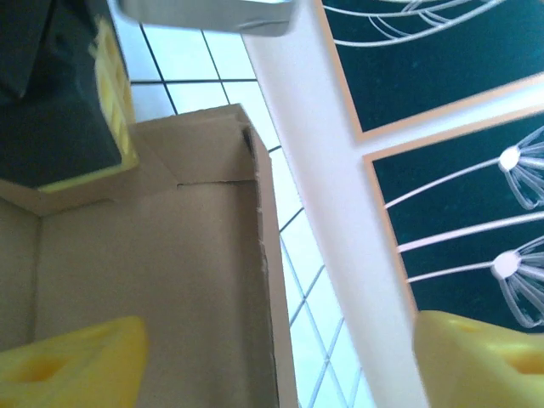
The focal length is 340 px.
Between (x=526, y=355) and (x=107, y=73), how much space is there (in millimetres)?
145

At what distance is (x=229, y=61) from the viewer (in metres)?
0.425

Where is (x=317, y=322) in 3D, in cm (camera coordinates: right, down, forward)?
(6.4, 16.2, 47.2)

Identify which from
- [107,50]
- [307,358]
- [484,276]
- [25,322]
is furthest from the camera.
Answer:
[484,276]

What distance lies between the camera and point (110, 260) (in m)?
0.174

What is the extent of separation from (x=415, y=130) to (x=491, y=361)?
0.443 metres

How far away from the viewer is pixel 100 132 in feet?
0.344

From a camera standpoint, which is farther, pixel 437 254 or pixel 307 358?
pixel 437 254

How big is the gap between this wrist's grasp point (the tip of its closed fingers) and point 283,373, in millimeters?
31

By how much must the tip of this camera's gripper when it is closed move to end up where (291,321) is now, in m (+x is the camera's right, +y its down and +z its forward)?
(0.023, 0.106, 0.318)

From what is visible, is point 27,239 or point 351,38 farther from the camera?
point 351,38

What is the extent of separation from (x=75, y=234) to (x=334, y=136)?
0.394m

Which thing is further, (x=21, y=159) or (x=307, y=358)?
(x=307, y=358)

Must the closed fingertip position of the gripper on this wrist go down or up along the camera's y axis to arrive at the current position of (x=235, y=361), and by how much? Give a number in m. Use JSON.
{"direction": "down", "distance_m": 0.030}

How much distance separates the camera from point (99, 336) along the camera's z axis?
7.8 centimetres

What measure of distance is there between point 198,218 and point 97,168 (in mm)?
56

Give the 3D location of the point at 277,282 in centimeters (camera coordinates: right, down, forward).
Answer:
(0.2, 2.7, 12.3)

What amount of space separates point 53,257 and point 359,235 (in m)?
0.435

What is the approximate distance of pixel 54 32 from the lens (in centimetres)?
8.8

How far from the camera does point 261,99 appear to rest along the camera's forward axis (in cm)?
47.9

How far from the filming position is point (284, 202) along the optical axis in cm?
46.7

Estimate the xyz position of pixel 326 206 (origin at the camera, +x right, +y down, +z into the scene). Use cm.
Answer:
(8.8, -0.1, 53.8)

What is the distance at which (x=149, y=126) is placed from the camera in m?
0.138

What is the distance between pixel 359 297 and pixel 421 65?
0.365 m

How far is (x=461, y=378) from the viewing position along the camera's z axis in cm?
7.1

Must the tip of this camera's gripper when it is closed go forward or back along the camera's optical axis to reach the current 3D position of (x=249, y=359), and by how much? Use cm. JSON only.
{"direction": "forward", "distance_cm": 4.6}

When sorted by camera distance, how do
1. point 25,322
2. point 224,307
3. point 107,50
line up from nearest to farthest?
point 107,50 → point 224,307 → point 25,322
